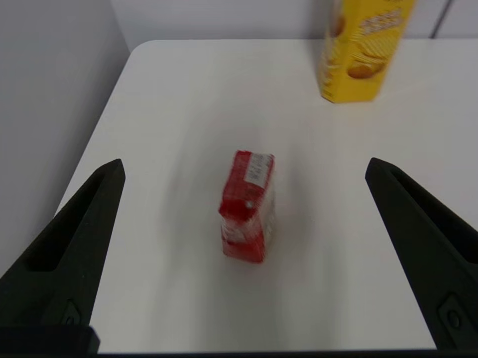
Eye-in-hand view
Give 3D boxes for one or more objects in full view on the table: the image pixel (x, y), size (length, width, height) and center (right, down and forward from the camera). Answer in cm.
- red and white box: [246, 210]; [4.9, 3.1, 8.5]; [1.0, 2.8, 23.5] cm

